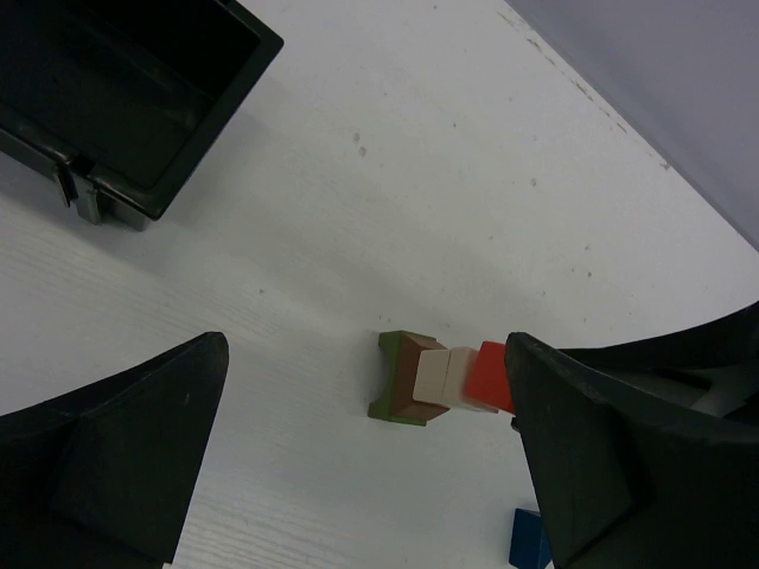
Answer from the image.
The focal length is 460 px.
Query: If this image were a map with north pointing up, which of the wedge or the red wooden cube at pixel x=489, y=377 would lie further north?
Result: the red wooden cube
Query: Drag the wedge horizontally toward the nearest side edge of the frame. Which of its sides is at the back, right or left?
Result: left
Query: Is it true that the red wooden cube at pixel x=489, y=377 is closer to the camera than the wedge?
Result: yes
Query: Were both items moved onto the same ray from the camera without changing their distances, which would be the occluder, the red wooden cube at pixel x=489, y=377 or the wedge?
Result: the red wooden cube
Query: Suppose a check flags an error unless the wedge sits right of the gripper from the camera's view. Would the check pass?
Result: yes
